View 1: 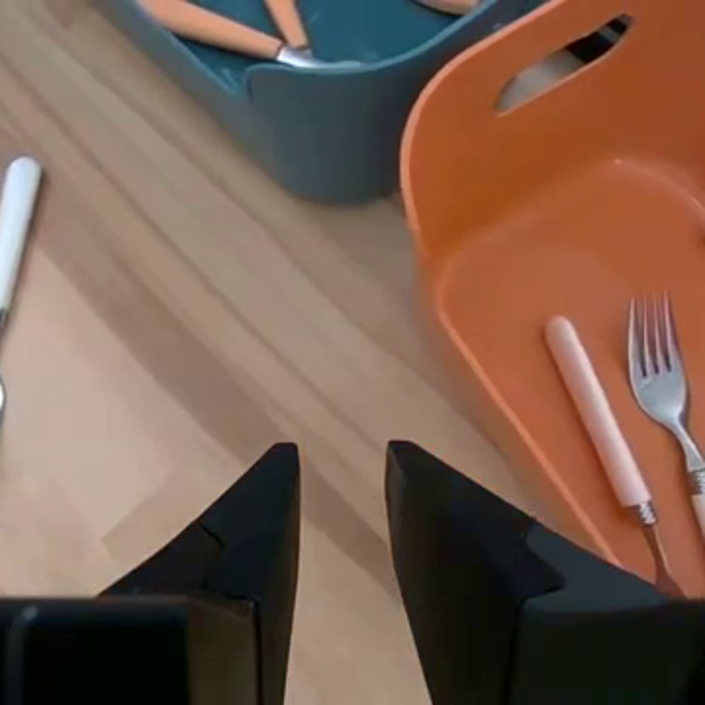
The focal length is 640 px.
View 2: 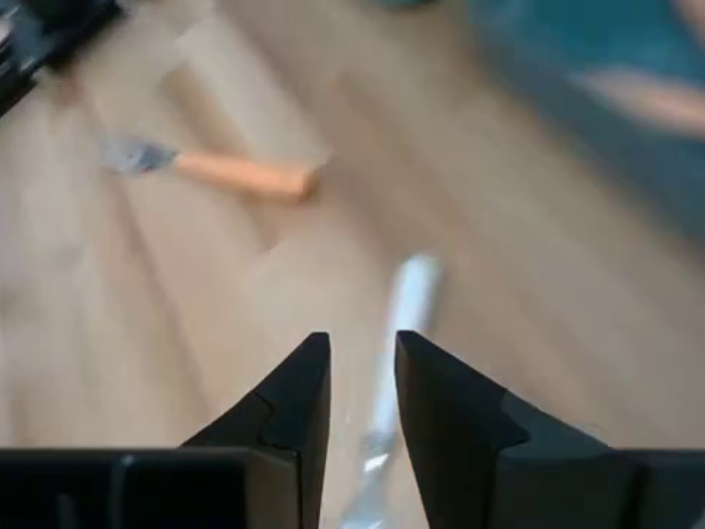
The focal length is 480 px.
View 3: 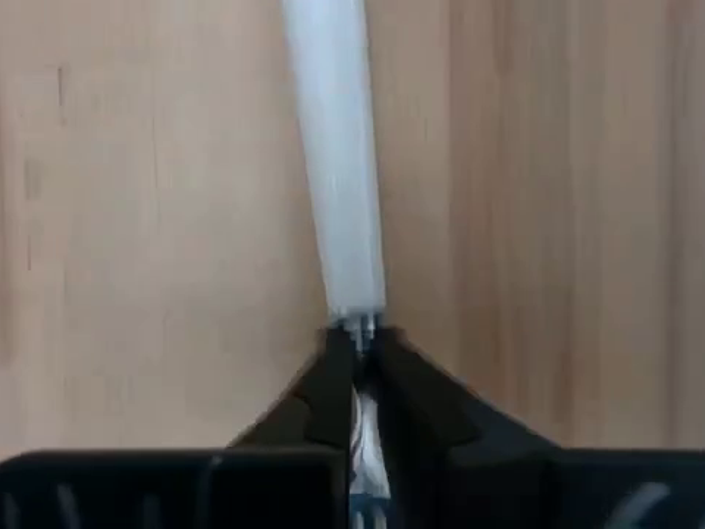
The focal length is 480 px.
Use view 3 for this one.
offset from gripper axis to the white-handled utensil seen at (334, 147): left 1 cm / up 4 cm
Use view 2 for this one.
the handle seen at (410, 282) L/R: right
